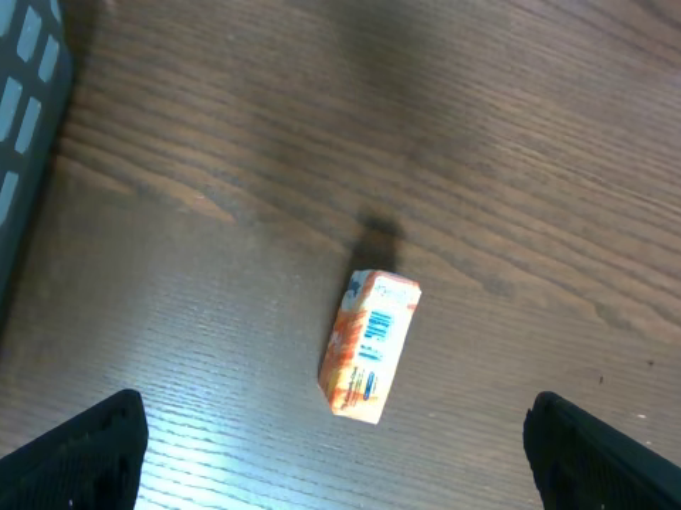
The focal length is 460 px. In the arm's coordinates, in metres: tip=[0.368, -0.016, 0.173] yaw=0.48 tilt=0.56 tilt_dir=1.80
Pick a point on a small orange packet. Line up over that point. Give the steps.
Small orange packet: at (380, 298)
Spot straight below the gripper: (283, 336)
Gap right in the image ≈ 0.046 m
Gap up in the image ≈ 0.025 m
Image right, in the arm's axes = (cos(yaw), sin(yaw)) = (cos(0.48), sin(0.48)) = (0.887, 0.462)
Image up, in the arm's axes = (-sin(yaw), cos(yaw)) = (-0.462, 0.887)
Move = gap right × image right + gap up × image up = 0.046 × (0.887, 0.462) + 0.025 × (-0.462, 0.887) = (0.029, 0.043) m
New position = tip + move = (0.368, -0.016) + (0.029, 0.043) = (0.397, 0.027) m
Length of the move = √(0.029² + 0.043²) = 0.052 m
Lined up before the move (within 0.02 m)? 0.052 ≥ 0.02, so no
